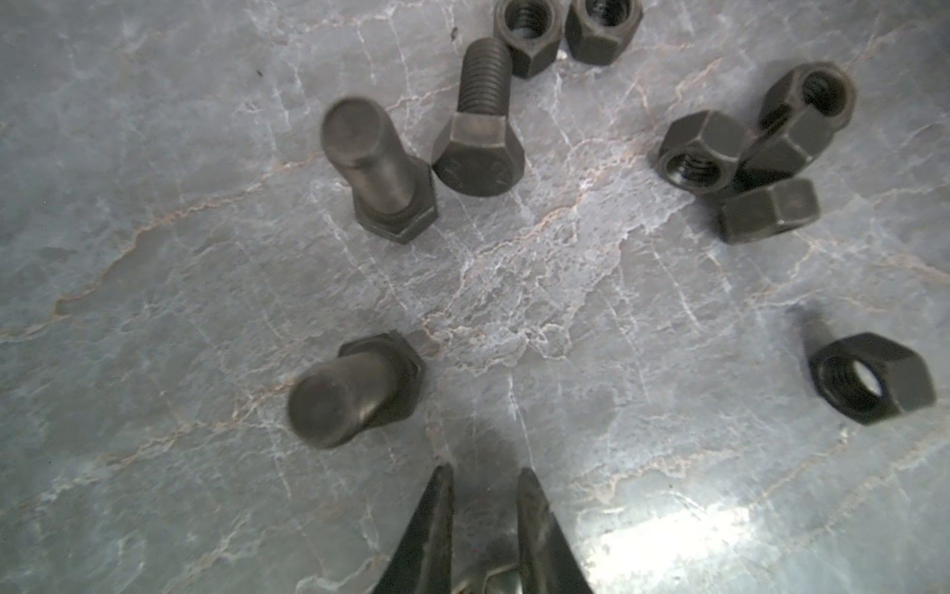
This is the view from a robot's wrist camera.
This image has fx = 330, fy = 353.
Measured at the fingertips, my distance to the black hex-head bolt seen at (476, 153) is 85 mm.
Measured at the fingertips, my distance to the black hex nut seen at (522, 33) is 134 mm.
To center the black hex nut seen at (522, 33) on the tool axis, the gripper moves 14 mm to the right and 110 mm up.
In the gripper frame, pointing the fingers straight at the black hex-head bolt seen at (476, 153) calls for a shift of 1 mm to the left and 79 mm up.
